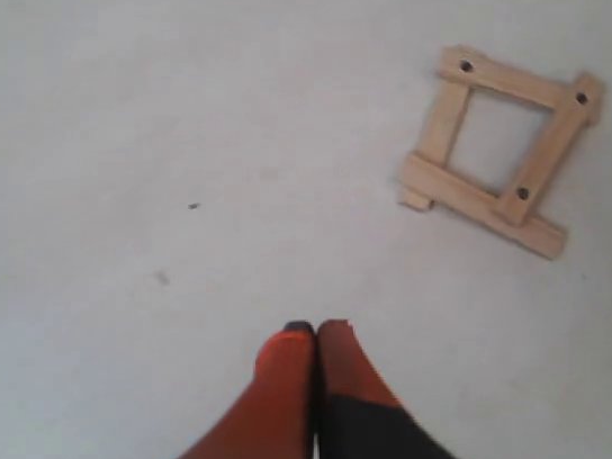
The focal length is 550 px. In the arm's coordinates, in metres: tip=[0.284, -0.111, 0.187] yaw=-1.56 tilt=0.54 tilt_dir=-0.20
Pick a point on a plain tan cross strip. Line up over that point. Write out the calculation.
Plain tan cross strip: pixel (467, 70)
Spot straight below the gripper: (271, 326)
Offset right in the image ≈ 0.120 m
Offset up in the image ≈ 0.159 m
Image right, in the arm's axes = (cos(yaw), sin(yaw)) = (cos(-1.56), sin(-1.56)) = (0.011, -1.000)
Image up, in the arm's axes = (-sin(yaw), cos(yaw)) = (1.000, 0.011)
Move = offset right × image right + offset up × image up = 0.120 × (0.011, -1.000) + 0.159 × (1.000, 0.011) = (0.160, -0.118) m
Target = tip + move = (0.284, -0.111) + (0.160, -0.118) = (0.444, -0.229) m
Distance to move = √(0.160² + (-0.118)²) = 0.199 m
Already lined up (within 0.02 m)? 0.199 ≥ 0.02, so no
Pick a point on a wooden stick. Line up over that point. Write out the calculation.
Wooden stick: pixel (520, 198)
Spot straight below the gripper: (271, 326)
Offset right in the image ≈ 0.144 m
Offset up in the image ≈ 0.075 m
Image right, in the arm's axes = (cos(yaw), sin(yaw)) = (cos(-1.56), sin(-1.56)) = (0.011, -1.000)
Image up, in the arm's axes = (-sin(yaw), cos(yaw)) = (1.000, 0.011)
Move = offset right × image right + offset up × image up = 0.144 × (0.011, -1.000) + 0.075 × (1.000, 0.011) = (0.077, -0.143) m
Target = tip + move = (0.284, -0.111) + (0.077, -0.143) = (0.361, -0.254) m
Distance to move = √(0.077² + (-0.143)²) = 0.162 m
Already lined up (within 0.02 m)? 0.162 ≥ 0.02, so no
